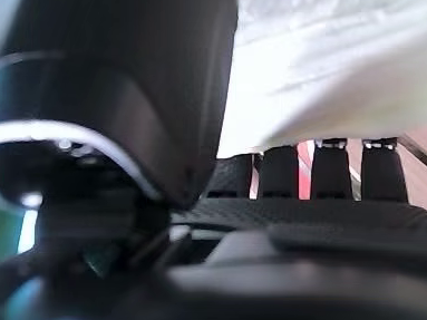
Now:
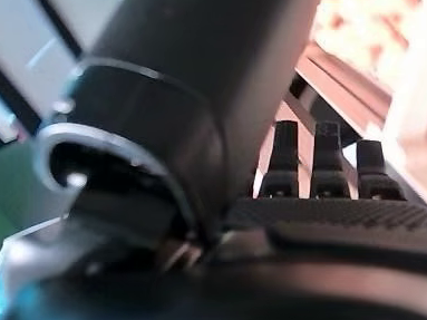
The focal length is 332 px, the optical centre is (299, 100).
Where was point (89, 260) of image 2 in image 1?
on the gripper
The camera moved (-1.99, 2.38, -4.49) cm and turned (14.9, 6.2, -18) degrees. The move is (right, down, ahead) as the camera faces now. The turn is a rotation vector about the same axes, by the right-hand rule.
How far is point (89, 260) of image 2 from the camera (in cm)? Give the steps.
In image 1: it moves with the camera, so can't triangulate
Depth by eye ≈ 4.9 cm
